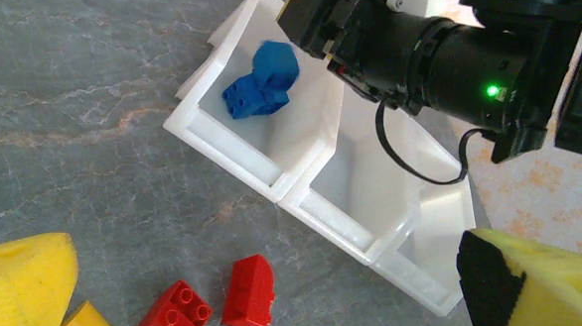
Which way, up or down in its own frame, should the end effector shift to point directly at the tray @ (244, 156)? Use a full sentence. To aim directly at the tray @ (244, 156), the end effector must shift, in its own frame, down.
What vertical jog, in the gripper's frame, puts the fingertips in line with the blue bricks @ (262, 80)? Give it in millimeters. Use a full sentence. The TCP, moving up or down in the gripper's own frame to center on the blue bricks @ (262, 80), needs to go 70 millimeters down.
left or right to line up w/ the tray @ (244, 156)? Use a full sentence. To reach the tray @ (244, 156), the hand has to go left.
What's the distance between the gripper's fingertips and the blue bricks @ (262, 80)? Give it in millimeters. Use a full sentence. The gap from the gripper tips to the blue bricks @ (262, 80) is around 291 millimeters.
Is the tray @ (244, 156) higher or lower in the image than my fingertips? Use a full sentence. The tray @ (244, 156) is higher in the image.
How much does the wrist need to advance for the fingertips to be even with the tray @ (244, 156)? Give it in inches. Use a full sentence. Only counting the approach direction, the tray @ (244, 156) is forward of the fingertip plane by 8.1 inches.
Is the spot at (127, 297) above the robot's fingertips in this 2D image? No.
